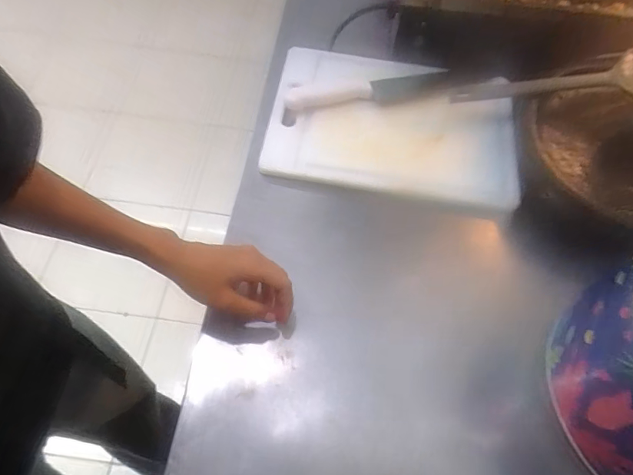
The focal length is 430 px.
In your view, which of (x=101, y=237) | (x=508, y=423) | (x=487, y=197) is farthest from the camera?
(x=508, y=423)

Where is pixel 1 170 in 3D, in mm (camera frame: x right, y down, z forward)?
(-258, -55, 356)

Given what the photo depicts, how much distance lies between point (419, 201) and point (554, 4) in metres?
0.31

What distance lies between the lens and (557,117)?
583 millimetres

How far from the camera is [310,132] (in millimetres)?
603

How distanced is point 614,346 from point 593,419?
0.07 metres

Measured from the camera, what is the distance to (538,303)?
1.886 ft

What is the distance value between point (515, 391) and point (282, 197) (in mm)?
420

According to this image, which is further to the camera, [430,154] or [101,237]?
[430,154]

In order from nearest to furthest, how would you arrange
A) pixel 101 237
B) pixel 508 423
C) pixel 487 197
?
pixel 101 237 → pixel 487 197 → pixel 508 423

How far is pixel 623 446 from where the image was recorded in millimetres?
354

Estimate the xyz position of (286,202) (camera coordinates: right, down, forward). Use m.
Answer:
(-0.039, -0.046, 0.576)

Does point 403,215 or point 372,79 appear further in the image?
point 372,79

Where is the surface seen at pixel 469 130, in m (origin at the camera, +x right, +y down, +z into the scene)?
(0.205, -0.143, 0.581)

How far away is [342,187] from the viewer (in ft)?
1.91

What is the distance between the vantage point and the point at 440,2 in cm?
55.8

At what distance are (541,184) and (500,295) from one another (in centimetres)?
15.4

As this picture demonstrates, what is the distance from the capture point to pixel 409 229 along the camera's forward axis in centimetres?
57.6

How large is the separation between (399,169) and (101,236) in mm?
373

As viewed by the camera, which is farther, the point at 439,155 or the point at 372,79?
the point at 372,79

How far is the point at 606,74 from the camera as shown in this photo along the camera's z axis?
549 millimetres

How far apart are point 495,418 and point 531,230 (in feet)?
0.89

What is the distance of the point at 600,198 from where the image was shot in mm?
532
